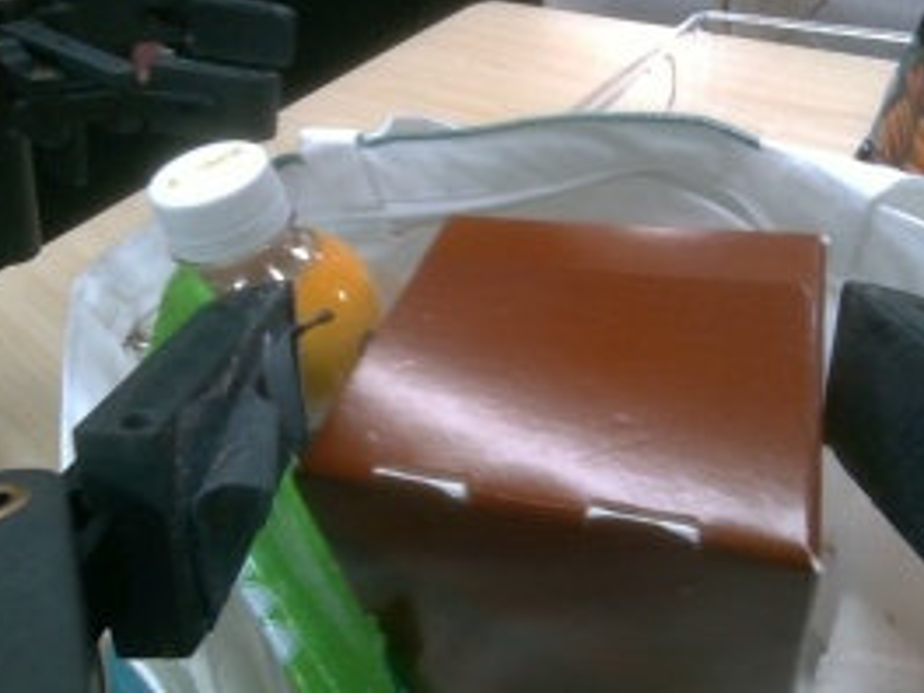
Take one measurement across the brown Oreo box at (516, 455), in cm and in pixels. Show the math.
Actual span ≈ 5.3 cm
Opposite edges: (310, 450), (817, 464)
Span in the image = √((817 − 310)² + (464 − 450)²) = 507 px
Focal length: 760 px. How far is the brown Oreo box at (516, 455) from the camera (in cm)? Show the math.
Depth = focal length × actual span / span in the image = 760 × 5.3 / 507 = 7.9 cm
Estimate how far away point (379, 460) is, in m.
0.082
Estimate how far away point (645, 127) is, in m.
0.201
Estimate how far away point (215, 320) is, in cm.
8.5
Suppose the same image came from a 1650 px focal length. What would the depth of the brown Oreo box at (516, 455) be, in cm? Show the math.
Depth = focal length × actual span / span in the image = 1650 × 5.3 / 507 = 17.2 cm
